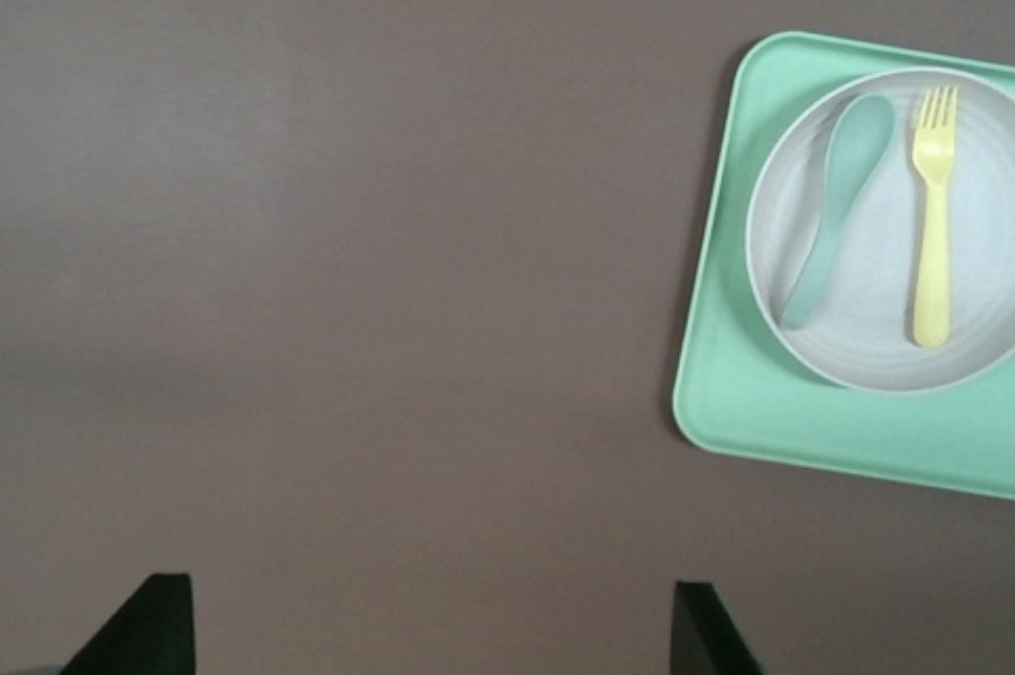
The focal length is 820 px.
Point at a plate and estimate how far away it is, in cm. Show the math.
Location: (1011, 193)
Edge pixels: (911, 68), (911, 390)
Size in the image = 390 − 68 = 322 px
Real size ≈ 19.8 cm
Distance = focal length × real size / size in the image = 820 × 19.8 / 322 = 50.4 cm
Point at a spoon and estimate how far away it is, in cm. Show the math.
Location: (862, 133)
Edge pixels: (780, 325), (879, 94)
Size in the image = √((879 − 780)² + (325 − 94)²) = 251 px
Real size ≈ 15.0 cm
Distance = focal length × real size / size in the image = 820 × 15.0 / 251 = 49.0 cm
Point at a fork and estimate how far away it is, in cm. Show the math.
Location: (936, 122)
Edge pixels: (928, 347), (936, 89)
Size in the image = √((936 − 928)² + (347 − 89)²) = 258 px
Real size ≈ 15.9 cm
Distance = focal length × real size / size in the image = 820 × 15.9 / 258 = 50.5 cm
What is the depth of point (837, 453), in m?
0.533
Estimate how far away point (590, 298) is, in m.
0.528
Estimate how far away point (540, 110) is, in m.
0.513
